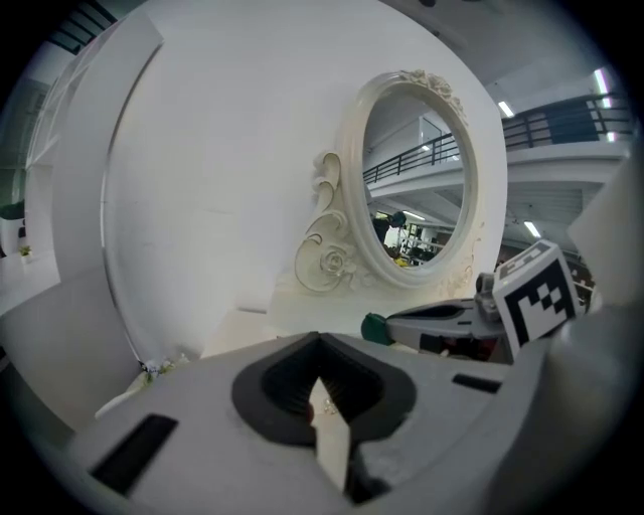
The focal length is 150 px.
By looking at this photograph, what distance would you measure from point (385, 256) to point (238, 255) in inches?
15.05

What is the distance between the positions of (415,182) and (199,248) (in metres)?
4.358

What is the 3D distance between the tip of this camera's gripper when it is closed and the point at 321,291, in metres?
0.241

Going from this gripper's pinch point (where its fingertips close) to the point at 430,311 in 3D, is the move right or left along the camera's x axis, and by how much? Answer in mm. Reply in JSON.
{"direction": "right", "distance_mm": 133}

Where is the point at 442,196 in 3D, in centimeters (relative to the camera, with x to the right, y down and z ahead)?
(304.0, -152.7, 301.7)

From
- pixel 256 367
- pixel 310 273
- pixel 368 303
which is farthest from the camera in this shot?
pixel 368 303

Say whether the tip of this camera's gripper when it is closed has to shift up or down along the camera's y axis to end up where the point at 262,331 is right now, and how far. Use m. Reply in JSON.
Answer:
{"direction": "down", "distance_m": 0.117}

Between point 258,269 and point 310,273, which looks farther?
point 258,269

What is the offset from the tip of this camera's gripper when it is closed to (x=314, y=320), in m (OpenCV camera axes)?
(-0.017, 0.062, 0.157)

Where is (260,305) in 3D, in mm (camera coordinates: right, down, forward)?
(-175, 140, 421)

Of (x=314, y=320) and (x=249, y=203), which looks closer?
(x=314, y=320)

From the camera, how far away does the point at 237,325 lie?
0.324m

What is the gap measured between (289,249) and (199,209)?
0.280m

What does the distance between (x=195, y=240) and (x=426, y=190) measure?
424.4 cm

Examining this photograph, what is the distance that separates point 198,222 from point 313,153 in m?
0.363

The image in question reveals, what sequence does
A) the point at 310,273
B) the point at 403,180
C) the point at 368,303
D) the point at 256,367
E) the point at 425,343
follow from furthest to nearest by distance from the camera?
the point at 403,180, the point at 368,303, the point at 310,273, the point at 425,343, the point at 256,367

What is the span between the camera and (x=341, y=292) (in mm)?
364

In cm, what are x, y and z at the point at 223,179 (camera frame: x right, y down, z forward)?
(-25.4, -20.9, 33.8)

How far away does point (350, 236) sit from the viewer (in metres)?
0.332

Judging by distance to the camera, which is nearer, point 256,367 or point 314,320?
point 256,367

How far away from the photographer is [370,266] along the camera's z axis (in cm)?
35.6

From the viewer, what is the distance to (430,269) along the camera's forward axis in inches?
16.11

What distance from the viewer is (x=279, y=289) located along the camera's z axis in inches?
13.28

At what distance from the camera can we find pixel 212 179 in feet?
1.095

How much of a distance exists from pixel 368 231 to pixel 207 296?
19.47 inches

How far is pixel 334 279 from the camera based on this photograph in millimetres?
347

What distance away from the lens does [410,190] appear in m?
3.358
